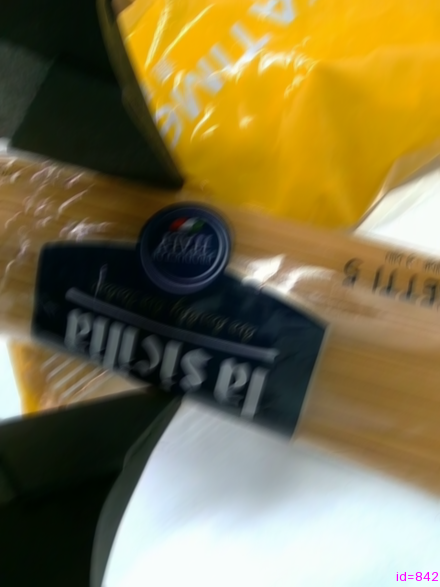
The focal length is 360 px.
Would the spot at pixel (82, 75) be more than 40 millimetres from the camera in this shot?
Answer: yes
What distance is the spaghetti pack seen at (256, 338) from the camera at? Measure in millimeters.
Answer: 117
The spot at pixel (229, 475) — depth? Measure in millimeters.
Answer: 172
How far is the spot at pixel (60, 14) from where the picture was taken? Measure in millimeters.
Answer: 60
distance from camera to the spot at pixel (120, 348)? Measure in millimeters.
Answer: 131
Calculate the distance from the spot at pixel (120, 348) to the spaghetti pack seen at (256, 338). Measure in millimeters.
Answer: 50
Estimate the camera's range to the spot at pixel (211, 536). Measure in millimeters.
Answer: 174
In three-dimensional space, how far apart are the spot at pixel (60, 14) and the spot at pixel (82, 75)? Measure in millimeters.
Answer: 16
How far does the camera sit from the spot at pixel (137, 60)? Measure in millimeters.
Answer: 142
